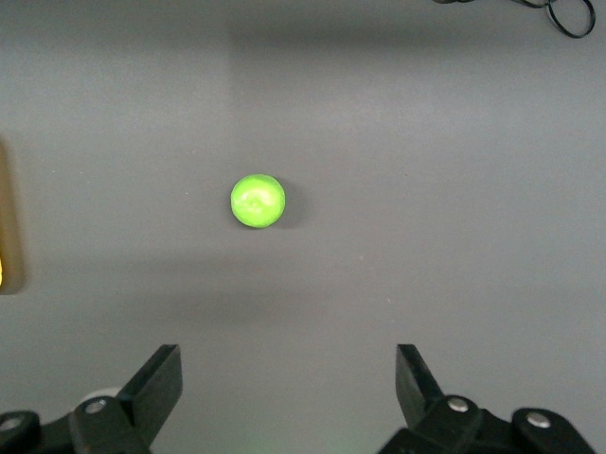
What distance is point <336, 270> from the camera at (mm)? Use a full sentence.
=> Measured from the camera, point <336, 270> is 593 millimeters away.
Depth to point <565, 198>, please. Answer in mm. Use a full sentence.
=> The camera depth at point <565, 198> is 568 millimeters.
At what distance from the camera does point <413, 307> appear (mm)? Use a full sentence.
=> The camera sees point <413, 307> at a depth of 605 millimeters.
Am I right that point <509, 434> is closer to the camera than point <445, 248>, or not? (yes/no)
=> yes
